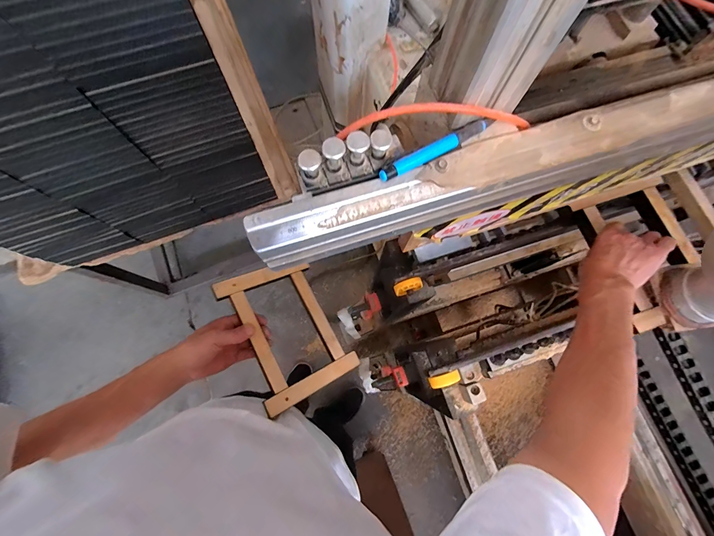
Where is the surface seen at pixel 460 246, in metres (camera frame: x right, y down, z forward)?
(0.169, -0.035, 0.522)

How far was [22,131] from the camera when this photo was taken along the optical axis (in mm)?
451

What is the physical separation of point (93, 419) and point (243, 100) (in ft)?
1.696

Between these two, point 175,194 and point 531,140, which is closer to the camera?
point 531,140

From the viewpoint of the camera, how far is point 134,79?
439 millimetres

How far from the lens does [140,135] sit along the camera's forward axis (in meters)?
0.527

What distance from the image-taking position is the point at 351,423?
1344 mm

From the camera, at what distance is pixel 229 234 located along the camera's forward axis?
1.624 metres

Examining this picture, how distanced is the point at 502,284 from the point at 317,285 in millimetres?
846

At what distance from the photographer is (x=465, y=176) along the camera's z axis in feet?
0.910

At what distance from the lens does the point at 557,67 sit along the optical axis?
570 mm

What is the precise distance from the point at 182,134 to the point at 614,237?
702 millimetres

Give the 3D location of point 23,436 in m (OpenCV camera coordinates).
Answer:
(-0.386, 0.195, 0.369)

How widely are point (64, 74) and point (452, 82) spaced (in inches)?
18.85

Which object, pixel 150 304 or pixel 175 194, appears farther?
pixel 150 304

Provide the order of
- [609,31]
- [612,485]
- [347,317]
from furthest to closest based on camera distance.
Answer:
[347,317] → [609,31] → [612,485]

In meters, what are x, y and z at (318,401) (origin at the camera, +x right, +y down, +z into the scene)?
(-0.163, 0.567, 1.356)

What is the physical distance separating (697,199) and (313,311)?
0.691 m

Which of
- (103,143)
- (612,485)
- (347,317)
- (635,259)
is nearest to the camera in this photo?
(612,485)

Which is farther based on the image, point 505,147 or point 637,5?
point 637,5

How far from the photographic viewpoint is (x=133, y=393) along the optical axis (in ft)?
1.429

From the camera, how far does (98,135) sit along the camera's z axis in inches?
19.64

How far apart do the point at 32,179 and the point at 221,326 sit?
40.5cm
